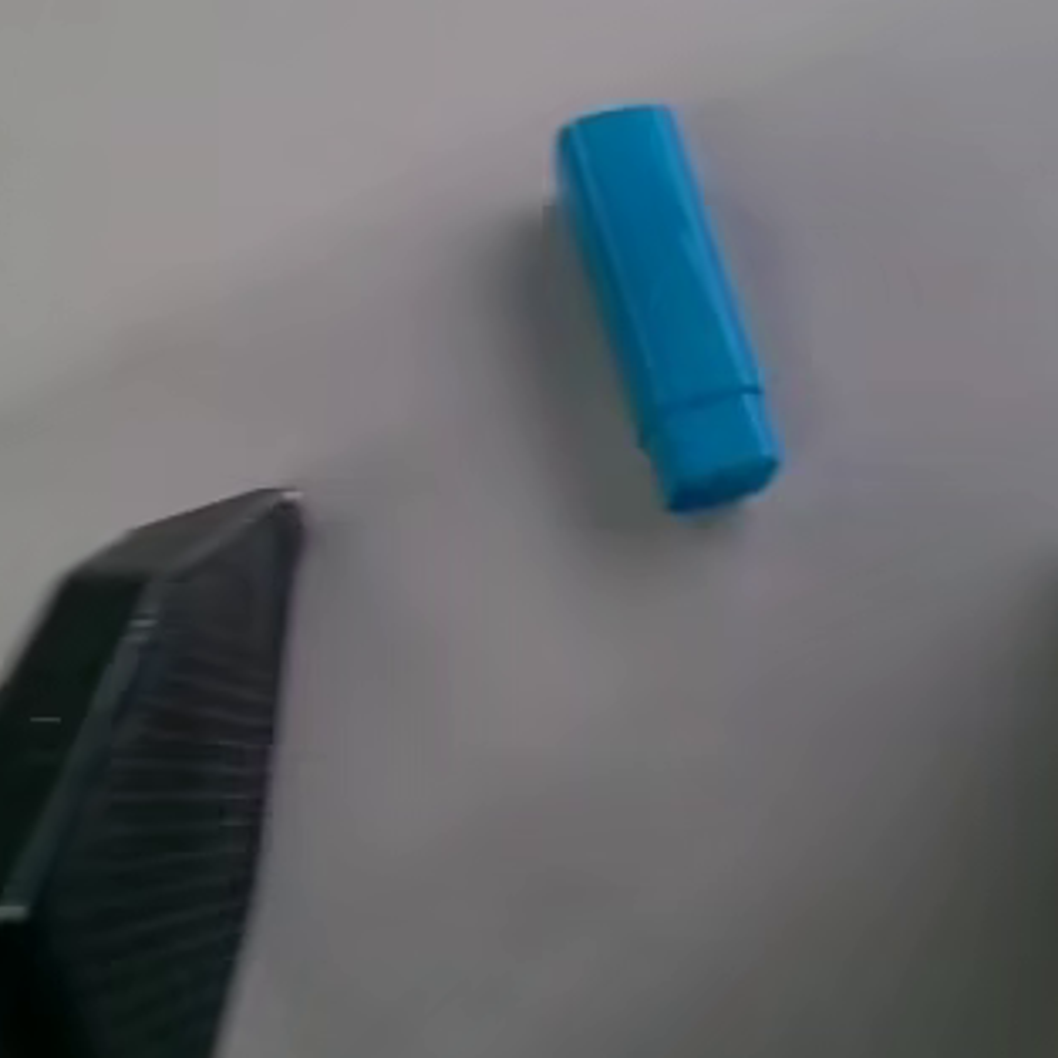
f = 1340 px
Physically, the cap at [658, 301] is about 3.5 cm in length.
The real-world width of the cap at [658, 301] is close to 1.1 cm.
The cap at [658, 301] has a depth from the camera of 10.7 cm.
